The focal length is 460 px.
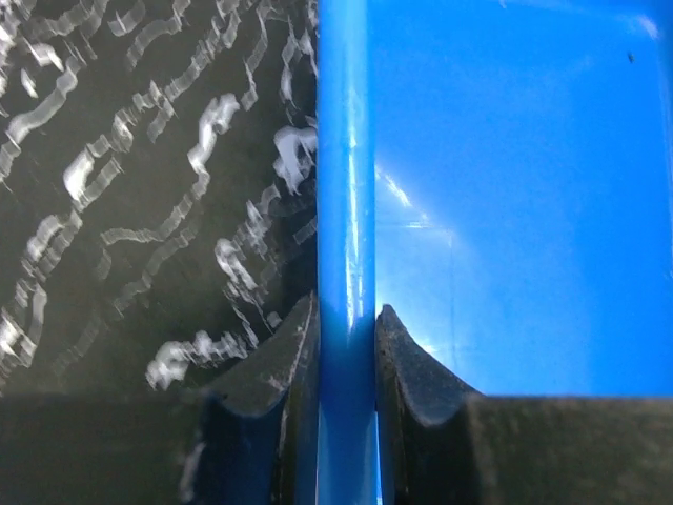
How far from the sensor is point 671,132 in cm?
28.3

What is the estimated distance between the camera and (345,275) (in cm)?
14.6

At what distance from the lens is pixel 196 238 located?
0.914 ft

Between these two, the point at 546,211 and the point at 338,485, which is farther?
the point at 546,211

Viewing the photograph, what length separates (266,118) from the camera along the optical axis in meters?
0.291

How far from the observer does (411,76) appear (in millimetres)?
269

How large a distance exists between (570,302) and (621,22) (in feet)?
0.608

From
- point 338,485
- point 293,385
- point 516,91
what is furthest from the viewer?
point 516,91

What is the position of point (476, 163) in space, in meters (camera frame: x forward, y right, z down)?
(0.271, 0.085, -0.054)

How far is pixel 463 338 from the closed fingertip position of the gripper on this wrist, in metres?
0.127

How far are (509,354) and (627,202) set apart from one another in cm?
12.9

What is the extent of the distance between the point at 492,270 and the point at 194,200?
18.4 cm

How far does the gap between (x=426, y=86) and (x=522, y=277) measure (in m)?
0.127

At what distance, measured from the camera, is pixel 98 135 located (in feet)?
0.921

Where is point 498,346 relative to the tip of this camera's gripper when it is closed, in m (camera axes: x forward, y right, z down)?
(0.105, 0.088, 0.033)

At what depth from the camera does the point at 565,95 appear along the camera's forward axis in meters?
0.280

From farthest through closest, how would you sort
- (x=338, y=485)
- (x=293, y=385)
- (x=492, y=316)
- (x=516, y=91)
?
(x=516, y=91) → (x=492, y=316) → (x=338, y=485) → (x=293, y=385)

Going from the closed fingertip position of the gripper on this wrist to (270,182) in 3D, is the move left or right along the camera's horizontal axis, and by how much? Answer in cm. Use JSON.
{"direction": "left", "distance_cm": 4.5}

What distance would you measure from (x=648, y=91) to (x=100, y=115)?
1.137 ft

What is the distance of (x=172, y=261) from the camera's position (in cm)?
27.6

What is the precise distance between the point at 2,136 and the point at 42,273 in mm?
86

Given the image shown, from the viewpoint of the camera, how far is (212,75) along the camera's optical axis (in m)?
0.291

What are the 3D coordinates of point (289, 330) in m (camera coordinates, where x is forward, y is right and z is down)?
(0.115, -0.012, 0.020)

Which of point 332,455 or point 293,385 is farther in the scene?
point 332,455

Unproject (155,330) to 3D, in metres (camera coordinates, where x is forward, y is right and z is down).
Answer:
(0.271, -0.106, 0.046)

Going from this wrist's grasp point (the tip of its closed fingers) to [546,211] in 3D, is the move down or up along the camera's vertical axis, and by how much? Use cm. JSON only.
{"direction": "up", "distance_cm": 4.5}

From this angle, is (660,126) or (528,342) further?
(660,126)
